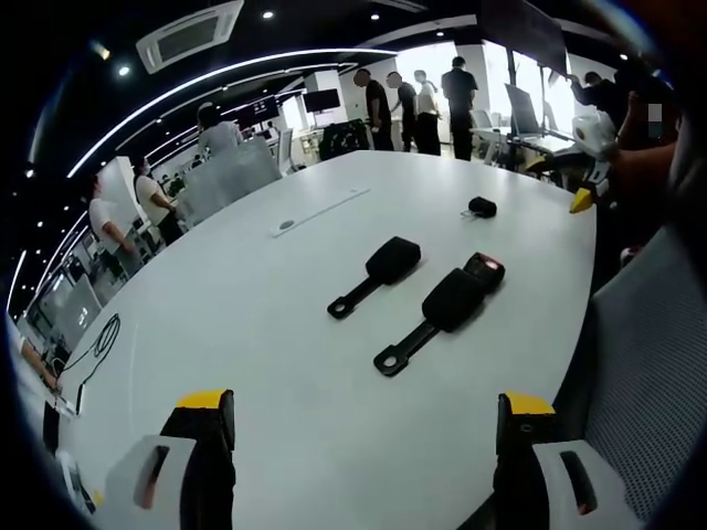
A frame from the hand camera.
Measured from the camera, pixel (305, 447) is 19 cm away.
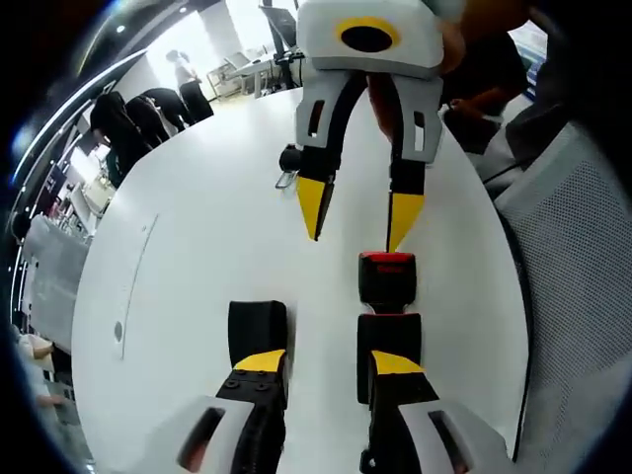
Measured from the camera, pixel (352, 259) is 21 cm away.
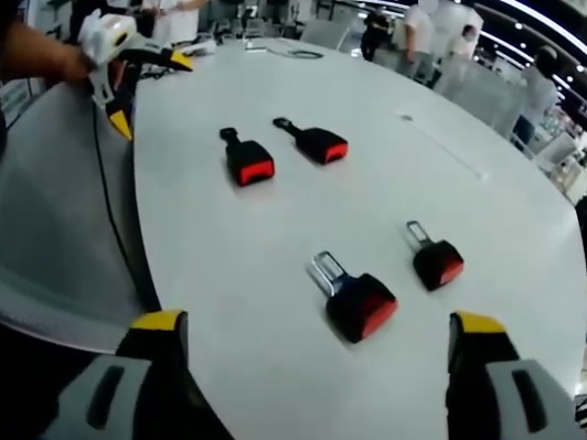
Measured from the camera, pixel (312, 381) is 16 cm away.
